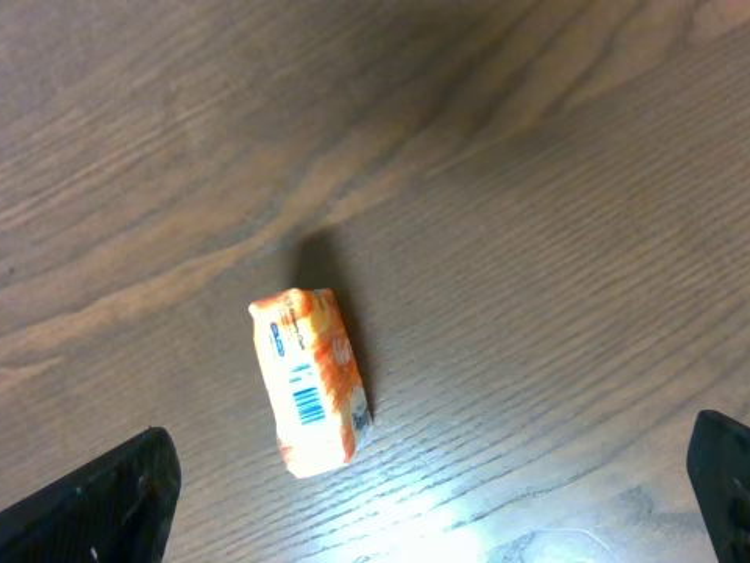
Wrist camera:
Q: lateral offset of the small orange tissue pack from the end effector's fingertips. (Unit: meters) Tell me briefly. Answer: Just about 0.045 m to the left.
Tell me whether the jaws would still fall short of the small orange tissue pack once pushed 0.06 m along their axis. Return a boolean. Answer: True
